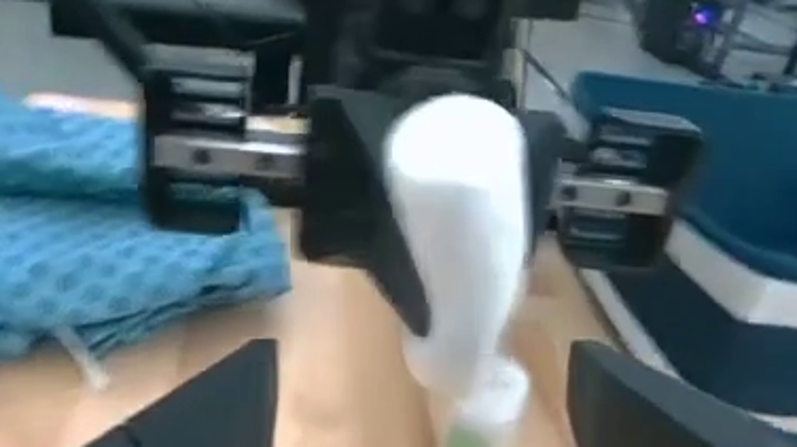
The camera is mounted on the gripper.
the cloth at x=9, y=253 left/right of gripper: Left.
TCP approach offset of the cloth at x=9, y=253: 0.240m.
